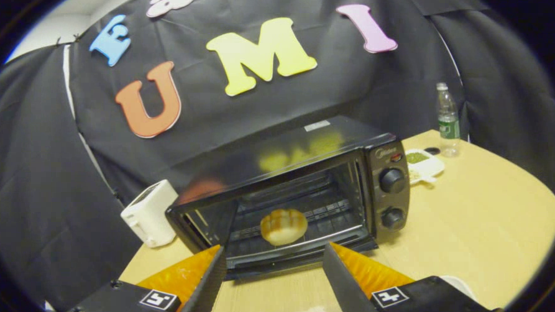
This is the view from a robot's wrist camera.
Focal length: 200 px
Q1. What is the depth value of the bun located at column 283, row 226 in inches?
A1. 13

Q2. Next: point column 345, row 69 or point column 409, row 212, which is closer to the camera?
A2. point column 409, row 212

Q3. how far is it point column 113, row 96 to the bun located at column 283, row 226
(Unit: inches)
A3. 37

Q4. Give me the depth of point column 126, row 176. (Unit: inches)
A4. 28

Q5. Which of point column 380, row 279 or point column 257, row 164 is the shorter distance from the camera?
A5. point column 380, row 279

Q6. what depth is point column 113, row 96 at
(Unit: inches)
A6. 25

